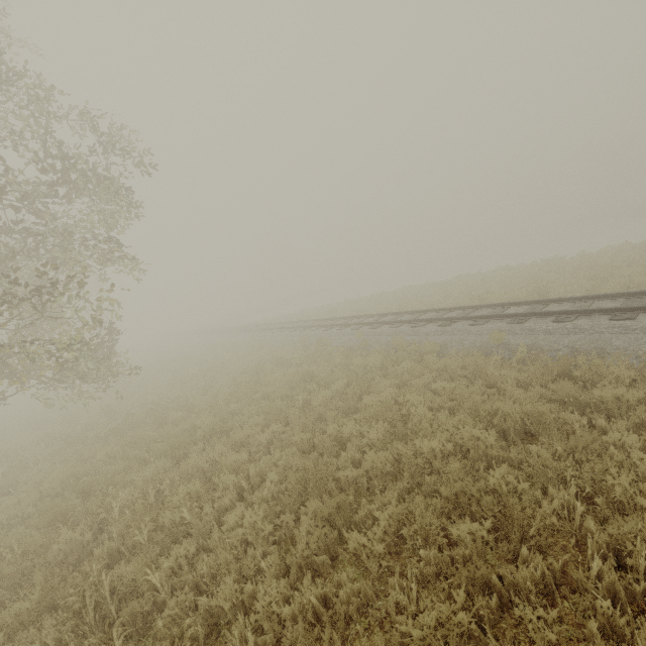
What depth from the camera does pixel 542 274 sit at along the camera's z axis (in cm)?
1930

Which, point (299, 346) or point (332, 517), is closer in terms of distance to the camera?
point (332, 517)

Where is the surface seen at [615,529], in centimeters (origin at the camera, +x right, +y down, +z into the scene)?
(302, 213, 334)

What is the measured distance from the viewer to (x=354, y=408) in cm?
847

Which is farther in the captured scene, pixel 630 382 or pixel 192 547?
pixel 630 382

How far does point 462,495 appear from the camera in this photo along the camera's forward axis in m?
4.34

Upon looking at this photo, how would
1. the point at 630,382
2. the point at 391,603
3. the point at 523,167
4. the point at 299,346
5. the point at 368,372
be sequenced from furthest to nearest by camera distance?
the point at 523,167
the point at 299,346
the point at 368,372
the point at 630,382
the point at 391,603

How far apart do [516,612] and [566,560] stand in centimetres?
116

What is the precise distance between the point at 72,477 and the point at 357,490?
7.43m

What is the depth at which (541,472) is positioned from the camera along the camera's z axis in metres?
4.58

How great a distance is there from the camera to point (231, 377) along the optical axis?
14.7m

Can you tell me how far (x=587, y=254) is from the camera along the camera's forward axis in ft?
62.8

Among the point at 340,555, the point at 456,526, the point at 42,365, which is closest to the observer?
the point at 456,526

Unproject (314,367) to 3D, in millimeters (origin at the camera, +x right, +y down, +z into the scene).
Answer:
(-334, 1747, 12562)

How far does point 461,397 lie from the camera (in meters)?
6.98

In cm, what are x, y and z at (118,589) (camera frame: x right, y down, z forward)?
(-313, 409, 495)

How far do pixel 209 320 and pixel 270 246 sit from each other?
70.7ft

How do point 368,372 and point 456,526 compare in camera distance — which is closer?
point 456,526
